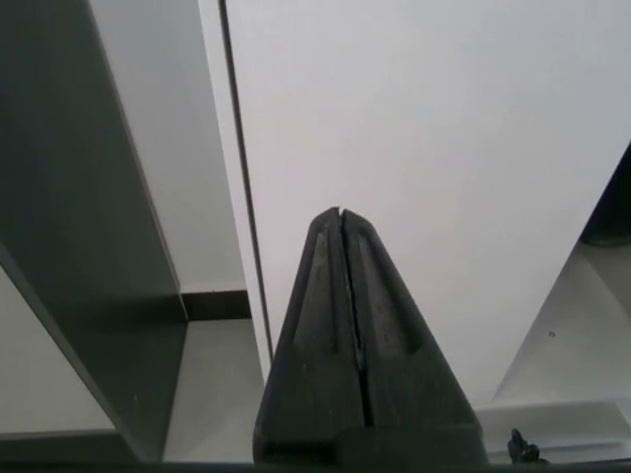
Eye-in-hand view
Range to point (376, 116)? Measure in mm.
about 271 millimetres
Where along the depth axis is point (396, 105), counting from the camera? Measure in mm.
about 268 millimetres
I need to know: is point (8, 343) over 900 millimetres from the camera? Answer yes or no.
no
Estimate depth: point (627, 448). Measure in mm.
about 630 millimetres
Tell me: point (5, 212) or point (613, 93), which is nearer the camera?
point (613, 93)
How far away does point (343, 197) sit from the point where this was shot? Measure in mm.
about 310 millimetres
Estimate the true distance between point (396, 105) and point (8, 343). Measure in mm.
about 403 millimetres
